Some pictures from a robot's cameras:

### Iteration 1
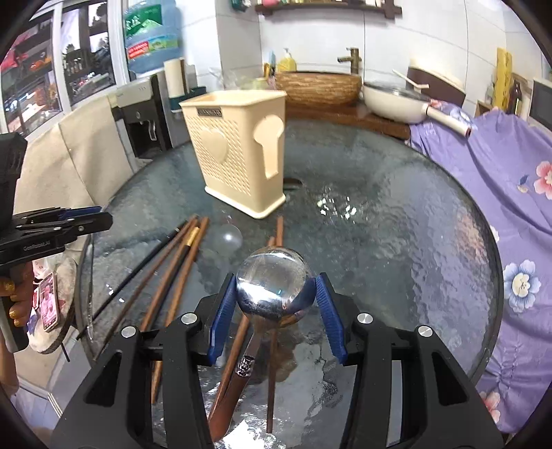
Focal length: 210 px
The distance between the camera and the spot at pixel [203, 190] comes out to 35.3 centimetres.
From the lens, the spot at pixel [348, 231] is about 26.2 centimetres away.
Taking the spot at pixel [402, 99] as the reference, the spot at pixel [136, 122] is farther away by 24.5 centimetres.
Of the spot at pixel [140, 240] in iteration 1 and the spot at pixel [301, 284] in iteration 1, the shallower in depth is the spot at pixel [301, 284] in iteration 1.

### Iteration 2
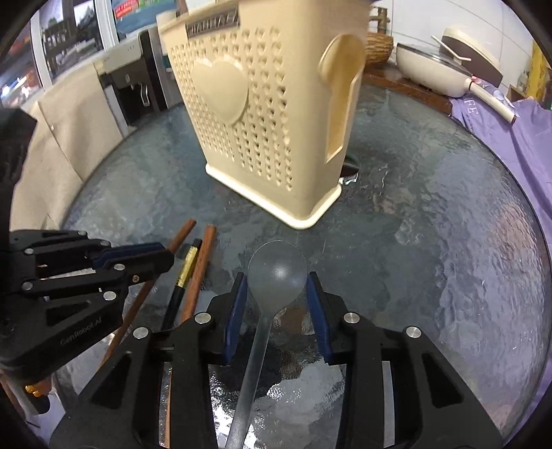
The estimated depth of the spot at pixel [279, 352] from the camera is 11.1 centimetres.
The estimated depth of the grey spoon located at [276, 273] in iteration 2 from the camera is 11.9 centimetres.
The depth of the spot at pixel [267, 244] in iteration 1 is 25.3 centimetres.

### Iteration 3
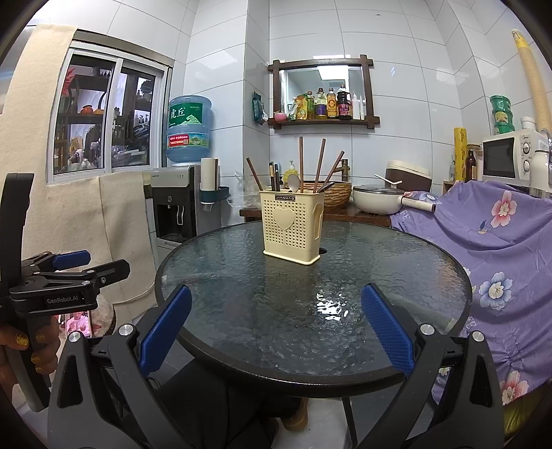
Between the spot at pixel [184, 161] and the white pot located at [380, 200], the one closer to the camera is the white pot located at [380, 200].
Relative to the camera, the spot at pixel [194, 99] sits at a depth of 95.6 centimetres.
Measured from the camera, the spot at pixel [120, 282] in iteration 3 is 91.1 centimetres away.
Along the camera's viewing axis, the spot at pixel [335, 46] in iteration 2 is 6.6 centimetres out.
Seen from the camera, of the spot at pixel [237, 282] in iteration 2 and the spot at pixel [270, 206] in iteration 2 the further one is the spot at pixel [270, 206] in iteration 2.
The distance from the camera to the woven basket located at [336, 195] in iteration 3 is 104.8 centimetres.
